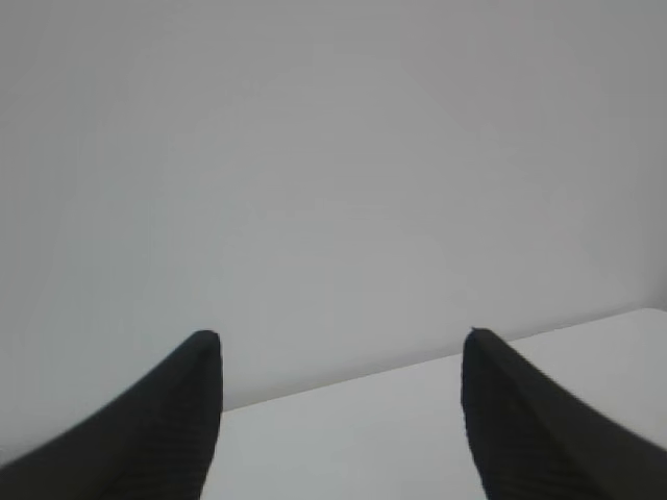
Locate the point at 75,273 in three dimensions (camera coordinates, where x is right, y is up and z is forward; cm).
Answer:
(-25.3, -4.0, 50.8)

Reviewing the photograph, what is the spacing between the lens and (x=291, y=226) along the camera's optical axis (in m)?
0.56

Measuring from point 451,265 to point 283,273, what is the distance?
0.719 ft

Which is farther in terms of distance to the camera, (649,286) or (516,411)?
(649,286)

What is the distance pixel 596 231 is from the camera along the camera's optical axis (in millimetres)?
709

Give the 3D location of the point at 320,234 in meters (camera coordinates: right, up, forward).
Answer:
(-0.015, -0.002, 0.573)

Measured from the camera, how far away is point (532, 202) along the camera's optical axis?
65.0cm

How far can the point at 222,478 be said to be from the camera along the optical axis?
513 mm

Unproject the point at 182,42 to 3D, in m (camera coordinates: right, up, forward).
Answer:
(-0.130, 0.165, 0.446)

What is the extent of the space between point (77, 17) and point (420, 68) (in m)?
0.31

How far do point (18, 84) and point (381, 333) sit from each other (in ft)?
1.56

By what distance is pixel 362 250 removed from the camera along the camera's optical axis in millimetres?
600

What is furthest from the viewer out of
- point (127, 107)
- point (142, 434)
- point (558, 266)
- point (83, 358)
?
point (558, 266)

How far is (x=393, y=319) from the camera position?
662 mm

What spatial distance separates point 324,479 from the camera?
1.671ft

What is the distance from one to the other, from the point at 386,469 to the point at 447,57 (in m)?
0.42

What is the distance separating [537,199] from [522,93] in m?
0.14

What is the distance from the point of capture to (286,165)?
0.52 meters

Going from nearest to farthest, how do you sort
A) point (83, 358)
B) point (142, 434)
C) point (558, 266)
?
1. point (142, 434)
2. point (83, 358)
3. point (558, 266)

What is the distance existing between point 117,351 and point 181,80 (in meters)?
0.30

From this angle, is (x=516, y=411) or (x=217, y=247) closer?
(x=516, y=411)

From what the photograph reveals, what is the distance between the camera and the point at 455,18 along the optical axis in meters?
0.52

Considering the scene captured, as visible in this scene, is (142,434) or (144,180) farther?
(144,180)
